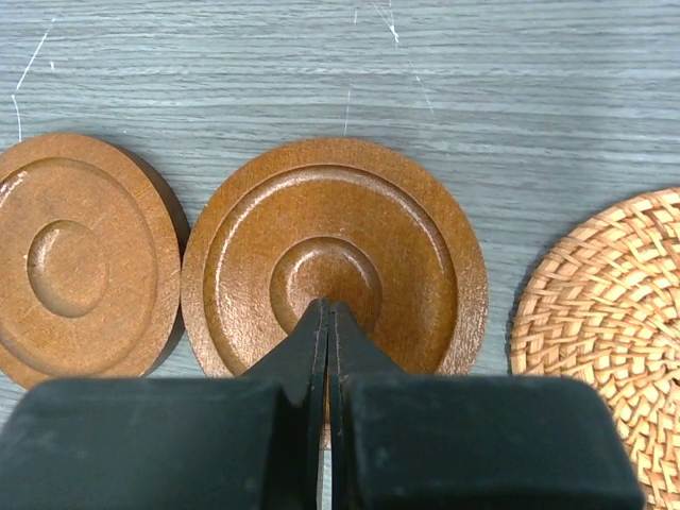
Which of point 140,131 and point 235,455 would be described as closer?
point 235,455

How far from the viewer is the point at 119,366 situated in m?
0.17

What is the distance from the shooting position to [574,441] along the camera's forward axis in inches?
1.24

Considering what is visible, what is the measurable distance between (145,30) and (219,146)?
57 millimetres

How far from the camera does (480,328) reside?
13.6cm

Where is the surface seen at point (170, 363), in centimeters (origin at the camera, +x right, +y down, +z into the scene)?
(-6.8, 4.3, 17.2)

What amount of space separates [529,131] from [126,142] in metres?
0.15

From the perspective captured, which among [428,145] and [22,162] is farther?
[22,162]

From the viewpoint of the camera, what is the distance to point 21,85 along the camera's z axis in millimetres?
179

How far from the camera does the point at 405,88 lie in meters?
0.15

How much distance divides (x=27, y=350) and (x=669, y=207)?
0.25 meters

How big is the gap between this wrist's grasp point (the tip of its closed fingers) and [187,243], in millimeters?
57

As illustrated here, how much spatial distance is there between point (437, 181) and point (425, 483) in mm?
118

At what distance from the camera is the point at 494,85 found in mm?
140

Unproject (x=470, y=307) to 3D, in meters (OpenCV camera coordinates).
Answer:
(0.044, 0.016, 0.136)

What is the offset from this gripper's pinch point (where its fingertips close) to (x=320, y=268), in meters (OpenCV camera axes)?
(-0.003, -0.015, 0.001)

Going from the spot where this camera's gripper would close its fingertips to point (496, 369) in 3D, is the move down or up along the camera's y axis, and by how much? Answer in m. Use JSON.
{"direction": "down", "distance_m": 0.021}

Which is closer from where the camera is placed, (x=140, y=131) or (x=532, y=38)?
(x=532, y=38)

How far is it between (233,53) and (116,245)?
8.8 centimetres

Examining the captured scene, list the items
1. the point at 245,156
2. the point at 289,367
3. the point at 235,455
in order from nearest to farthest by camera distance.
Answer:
the point at 235,455 < the point at 289,367 < the point at 245,156

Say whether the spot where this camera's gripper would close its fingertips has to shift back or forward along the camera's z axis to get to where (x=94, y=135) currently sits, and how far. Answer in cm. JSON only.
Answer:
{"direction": "forward", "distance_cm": 2.4}

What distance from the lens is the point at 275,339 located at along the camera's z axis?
0.15 meters

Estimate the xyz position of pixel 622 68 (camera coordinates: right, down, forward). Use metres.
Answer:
(0.092, -0.061, 0.132)

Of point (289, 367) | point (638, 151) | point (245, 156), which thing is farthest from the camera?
point (245, 156)

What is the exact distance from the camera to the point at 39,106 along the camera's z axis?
0.584 ft

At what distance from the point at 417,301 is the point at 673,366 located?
0.08 metres

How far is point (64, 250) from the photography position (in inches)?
6.85
